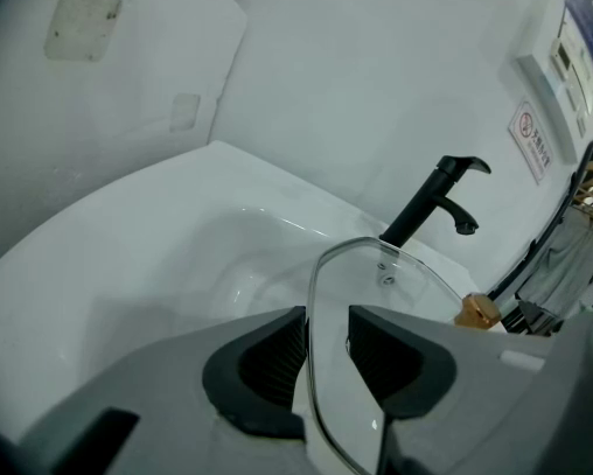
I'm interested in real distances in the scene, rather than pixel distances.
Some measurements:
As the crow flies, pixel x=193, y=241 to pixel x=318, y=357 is 224 mm.
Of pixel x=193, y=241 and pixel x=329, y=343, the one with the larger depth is pixel x=329, y=343.
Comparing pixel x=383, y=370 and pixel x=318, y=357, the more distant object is pixel x=318, y=357.
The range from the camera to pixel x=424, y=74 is 186 mm.
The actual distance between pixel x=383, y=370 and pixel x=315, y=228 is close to 183 mm.
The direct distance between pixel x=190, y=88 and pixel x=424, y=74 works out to 391 mm.
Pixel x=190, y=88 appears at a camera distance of 191 mm.
